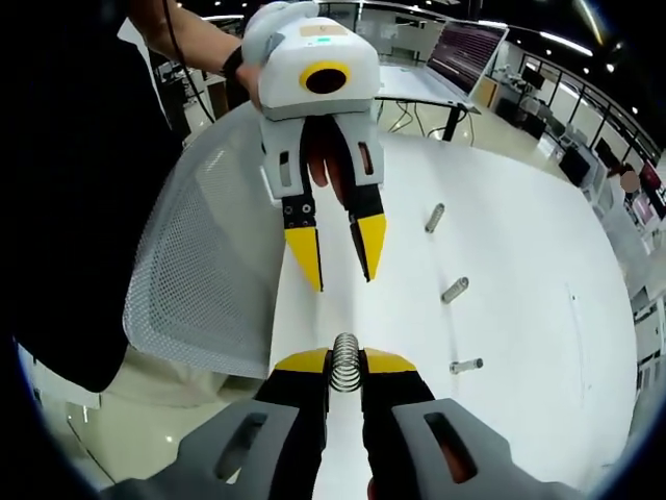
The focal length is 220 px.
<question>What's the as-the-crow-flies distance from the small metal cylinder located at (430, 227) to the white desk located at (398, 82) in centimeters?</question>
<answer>40.2 centimeters</answer>
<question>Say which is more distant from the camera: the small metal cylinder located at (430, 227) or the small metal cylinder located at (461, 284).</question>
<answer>the small metal cylinder located at (430, 227)</answer>
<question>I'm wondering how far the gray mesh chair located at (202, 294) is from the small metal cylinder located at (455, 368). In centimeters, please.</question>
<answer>30.4 centimeters</answer>
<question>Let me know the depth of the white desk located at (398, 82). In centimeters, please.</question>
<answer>42.0 centimeters</answer>
